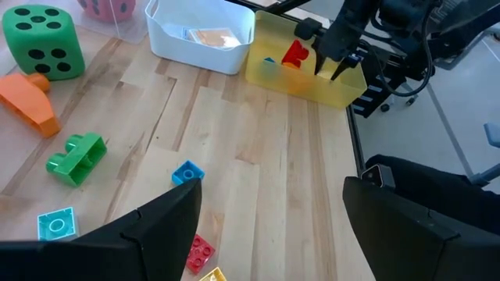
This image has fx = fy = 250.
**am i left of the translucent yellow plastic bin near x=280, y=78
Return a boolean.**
True

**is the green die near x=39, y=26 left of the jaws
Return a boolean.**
True

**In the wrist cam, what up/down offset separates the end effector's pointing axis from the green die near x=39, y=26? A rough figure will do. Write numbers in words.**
Up three inches

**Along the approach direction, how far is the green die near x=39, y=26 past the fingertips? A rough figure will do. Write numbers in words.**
Eleven inches

